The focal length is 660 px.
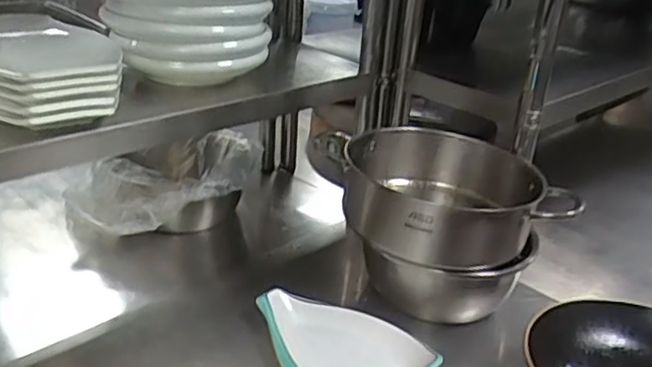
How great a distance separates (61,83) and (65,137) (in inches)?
2.55

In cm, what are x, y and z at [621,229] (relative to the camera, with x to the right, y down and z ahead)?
(61.2, 9.5, 136.3)

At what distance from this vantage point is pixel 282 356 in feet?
2.83

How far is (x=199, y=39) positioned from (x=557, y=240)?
758 millimetres

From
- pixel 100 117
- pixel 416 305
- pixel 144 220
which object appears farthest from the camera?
pixel 144 220

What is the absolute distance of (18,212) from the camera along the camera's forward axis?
1.23m

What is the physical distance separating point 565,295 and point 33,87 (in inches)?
34.41

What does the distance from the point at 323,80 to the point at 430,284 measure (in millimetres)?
414

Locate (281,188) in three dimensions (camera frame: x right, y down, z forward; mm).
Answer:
(-92, 11, 1343)

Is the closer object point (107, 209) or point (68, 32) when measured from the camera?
point (68, 32)

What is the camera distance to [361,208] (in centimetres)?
91.9

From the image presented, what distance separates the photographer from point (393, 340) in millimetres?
878

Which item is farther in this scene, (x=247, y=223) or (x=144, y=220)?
(x=247, y=223)

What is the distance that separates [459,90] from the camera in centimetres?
114.4

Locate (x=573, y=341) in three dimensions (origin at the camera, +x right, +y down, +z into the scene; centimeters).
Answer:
(32.8, 20.9, 87.0)

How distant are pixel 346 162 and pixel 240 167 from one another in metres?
0.25

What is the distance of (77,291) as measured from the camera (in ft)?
3.71

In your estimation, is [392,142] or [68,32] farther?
[392,142]

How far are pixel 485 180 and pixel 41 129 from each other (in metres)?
0.67

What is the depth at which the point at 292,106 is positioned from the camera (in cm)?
110.4

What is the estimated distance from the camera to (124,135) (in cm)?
84.9

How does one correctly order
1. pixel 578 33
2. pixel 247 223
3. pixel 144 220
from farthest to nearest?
pixel 578 33 → pixel 247 223 → pixel 144 220

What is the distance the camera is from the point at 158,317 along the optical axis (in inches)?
36.31
